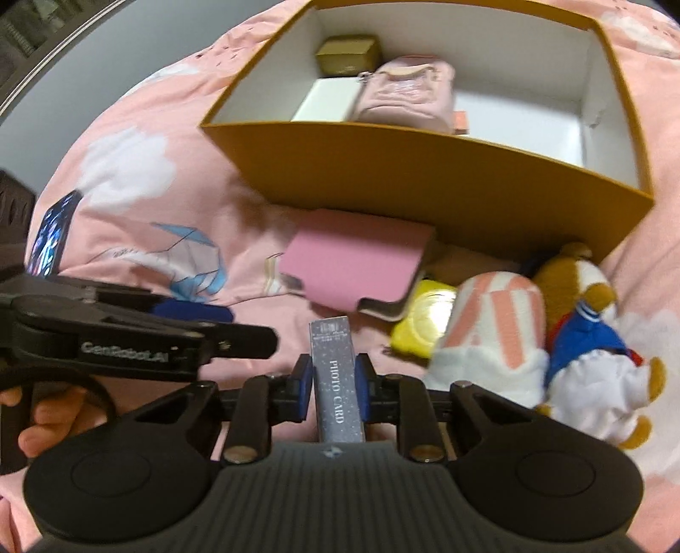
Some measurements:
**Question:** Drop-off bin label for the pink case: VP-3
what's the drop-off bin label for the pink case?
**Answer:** It's VP-3.

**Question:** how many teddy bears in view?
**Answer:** There is one teddy bear.

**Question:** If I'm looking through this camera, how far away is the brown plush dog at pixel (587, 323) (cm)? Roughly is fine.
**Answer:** 11 centimeters

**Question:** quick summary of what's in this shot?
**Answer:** A black gripper is around a small grey box on a pink patterned cloth, with a bear plush, a striped soft item, a yellow object and a pink case nearby, and an open box holding a few items behind.

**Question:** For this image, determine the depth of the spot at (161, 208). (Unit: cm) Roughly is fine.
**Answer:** 24 centimeters

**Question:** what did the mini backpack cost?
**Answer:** I can't tell its price from the photo.

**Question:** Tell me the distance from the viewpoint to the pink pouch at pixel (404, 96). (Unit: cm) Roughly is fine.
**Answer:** 24 centimeters

